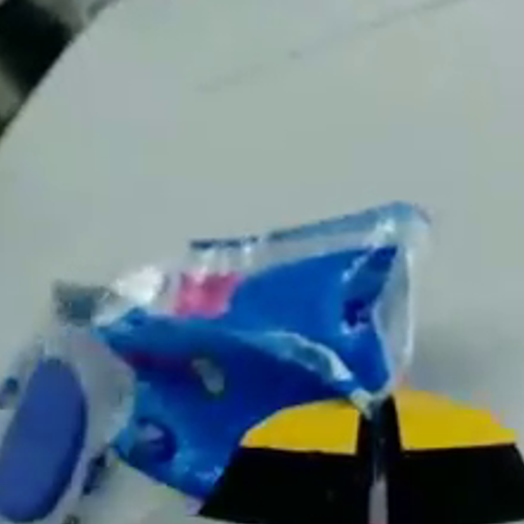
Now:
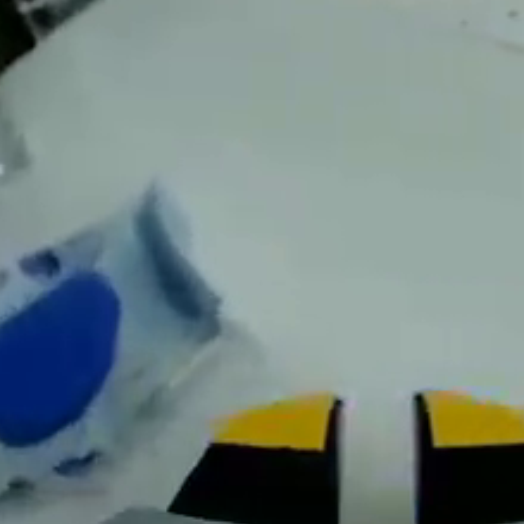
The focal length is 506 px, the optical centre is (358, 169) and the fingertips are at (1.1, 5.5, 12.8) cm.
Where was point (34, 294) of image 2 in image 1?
[11, 413]
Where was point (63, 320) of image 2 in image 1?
[41, 404]
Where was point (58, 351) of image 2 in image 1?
[47, 426]
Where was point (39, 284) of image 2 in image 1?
[11, 407]
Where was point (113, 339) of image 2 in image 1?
[79, 384]
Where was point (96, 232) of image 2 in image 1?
[34, 340]
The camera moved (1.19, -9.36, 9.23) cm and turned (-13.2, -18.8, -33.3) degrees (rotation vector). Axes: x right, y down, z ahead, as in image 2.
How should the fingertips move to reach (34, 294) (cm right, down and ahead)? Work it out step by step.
Match in image 1: (11, 413)
Lens distortion: too large to triangulate
Estimated depth ≈ 21.9 cm
Right of the camera ≈ -16.9 cm
Down from the camera ≈ 6.5 cm
Offset = (right, down, depth) - fingertips = (-16.9, 6.5, 21.9) - (1.1, 5.5, 12.8) = (-18.0, 1.0, 9.1) cm
Between the fingers? no
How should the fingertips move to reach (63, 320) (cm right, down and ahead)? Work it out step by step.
Match in image 1: (41, 404)
Lens distortion: too large to triangulate
Estimated depth ≈ 20.4 cm
Right of the camera ≈ -14.1 cm
Down from the camera ≈ 7.2 cm
Offset = (right, down, depth) - fingertips = (-14.1, 7.2, 20.4) - (1.1, 5.5, 12.8) = (-15.2, 1.7, 7.6) cm
Between the fingers? no
